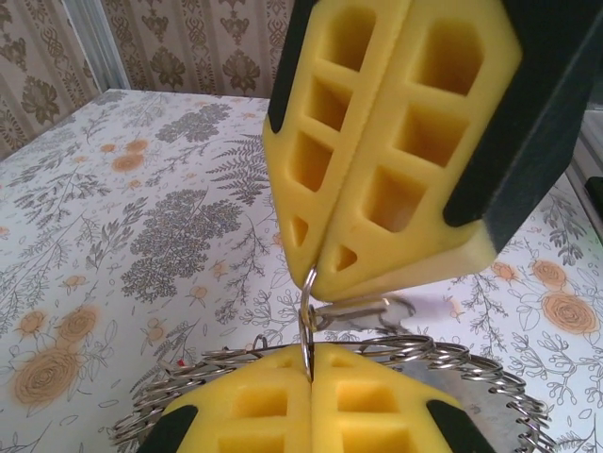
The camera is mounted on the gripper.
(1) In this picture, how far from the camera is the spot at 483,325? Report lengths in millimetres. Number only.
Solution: 284
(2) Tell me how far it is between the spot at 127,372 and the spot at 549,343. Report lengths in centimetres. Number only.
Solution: 31.2
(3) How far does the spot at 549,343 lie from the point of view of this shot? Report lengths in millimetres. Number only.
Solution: 272
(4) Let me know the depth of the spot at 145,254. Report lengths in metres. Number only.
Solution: 0.351
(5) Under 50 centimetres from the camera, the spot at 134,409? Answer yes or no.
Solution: Yes.
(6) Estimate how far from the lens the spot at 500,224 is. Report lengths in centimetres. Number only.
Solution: 6.2
